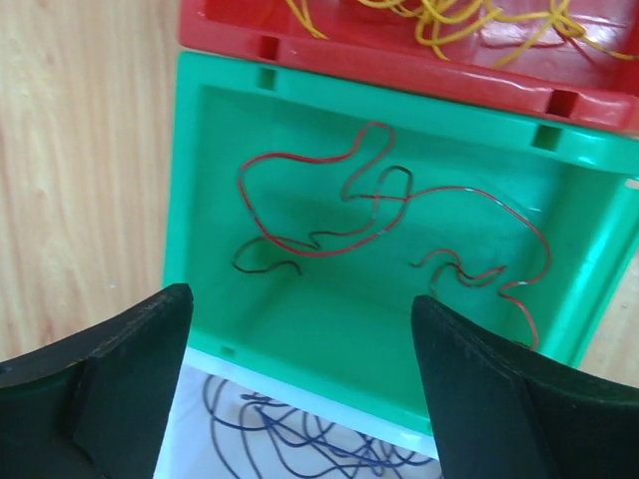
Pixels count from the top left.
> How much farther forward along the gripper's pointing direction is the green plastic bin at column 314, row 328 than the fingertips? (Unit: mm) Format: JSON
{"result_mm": 19}
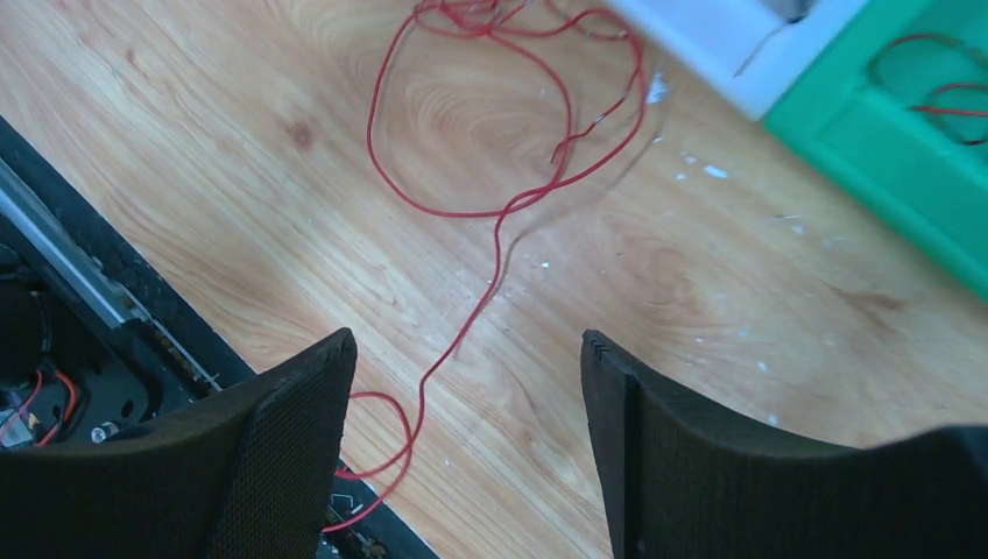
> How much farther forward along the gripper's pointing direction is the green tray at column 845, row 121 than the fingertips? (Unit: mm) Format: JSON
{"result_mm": 55}
